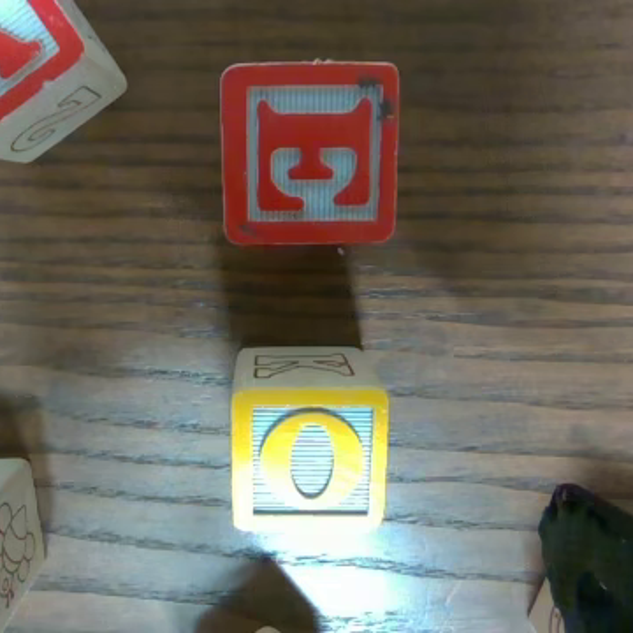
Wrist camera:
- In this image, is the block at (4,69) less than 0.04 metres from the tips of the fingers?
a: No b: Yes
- a
